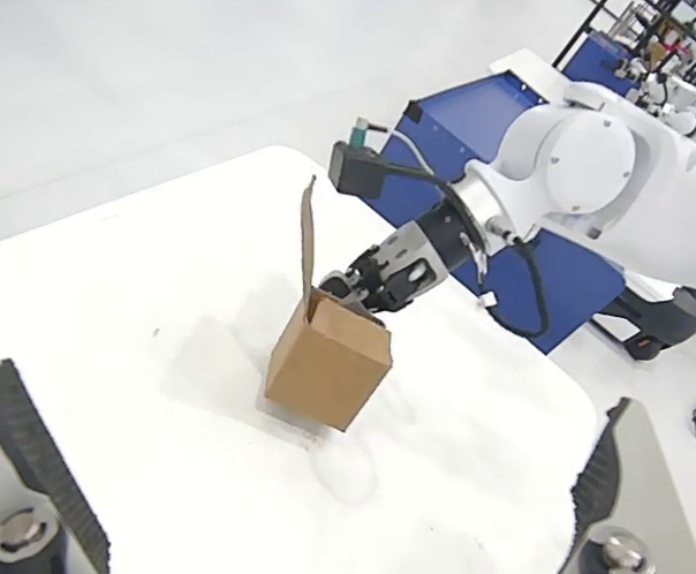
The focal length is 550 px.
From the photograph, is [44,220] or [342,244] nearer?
[342,244]

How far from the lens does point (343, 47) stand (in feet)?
11.998

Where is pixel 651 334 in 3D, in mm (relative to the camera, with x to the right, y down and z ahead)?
(1384, 215, 2534)

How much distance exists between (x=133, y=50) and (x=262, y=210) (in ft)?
6.559

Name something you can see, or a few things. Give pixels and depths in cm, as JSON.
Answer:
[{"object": "carton", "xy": [327, 360], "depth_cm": 43.8}]

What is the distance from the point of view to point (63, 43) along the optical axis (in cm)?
213.2

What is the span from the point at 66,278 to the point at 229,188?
0.881ft

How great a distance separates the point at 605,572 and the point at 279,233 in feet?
2.087

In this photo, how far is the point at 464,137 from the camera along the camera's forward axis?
0.866 meters

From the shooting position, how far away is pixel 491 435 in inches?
24.17

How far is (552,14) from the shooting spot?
6.222m

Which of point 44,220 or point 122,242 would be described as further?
point 44,220

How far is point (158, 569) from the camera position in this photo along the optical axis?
343 millimetres

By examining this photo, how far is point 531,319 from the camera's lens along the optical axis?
0.839 m

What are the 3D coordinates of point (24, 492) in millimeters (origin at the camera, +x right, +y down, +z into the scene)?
(-47, 29, 74)

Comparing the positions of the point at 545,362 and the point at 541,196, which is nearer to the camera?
the point at 541,196

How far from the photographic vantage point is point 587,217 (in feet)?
1.564

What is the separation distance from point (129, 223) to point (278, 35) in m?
2.973
